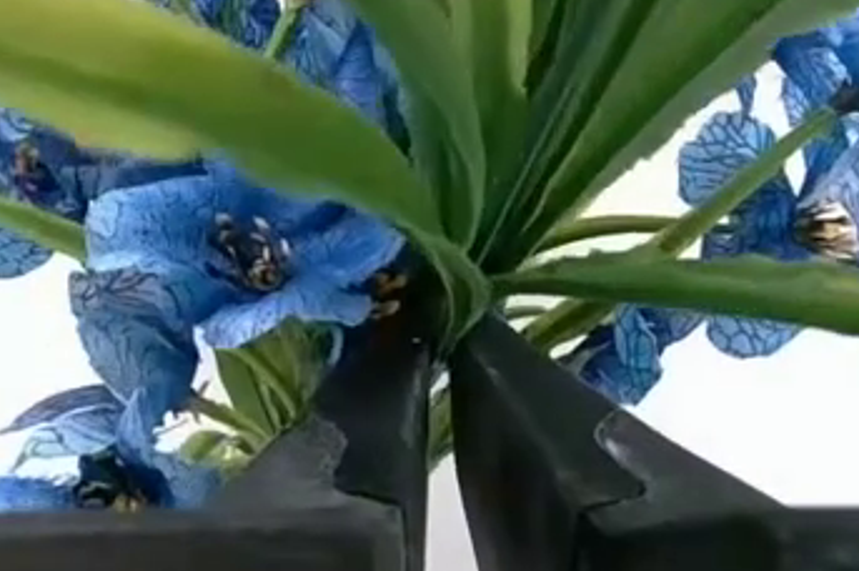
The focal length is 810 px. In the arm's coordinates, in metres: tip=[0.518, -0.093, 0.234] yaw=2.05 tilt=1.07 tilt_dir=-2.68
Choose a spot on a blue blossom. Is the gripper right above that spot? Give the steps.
Blue blossom: at (259, 256)
Going straight down, the gripper lands at: (439, 347)
Gap right in the picture ≈ -0.023 m
Gap up in the picture ≈ 0.005 m
Picture right, in the arm's axes = (cos(yaw), sin(yaw)) = (cos(2.05), sin(2.05)) = (-0.461, 0.887)
Picture up, in the arm's axes = (-sin(yaw), cos(yaw)) = (-0.887, -0.461)
Move = gap right × picture right + gap up × picture up = -0.023 × (-0.461, 0.887) + 0.005 × (-0.887, -0.461) = (0.006, -0.023) m
Goal = tip + move = (0.518, -0.093) + (0.006, -0.023) = (0.524, -0.116) m
Distance to move = √(0.006² + (-0.023)²) = 0.024 m
Lined up (within 0.02 m)? 0.024 ≥ 0.02, so no
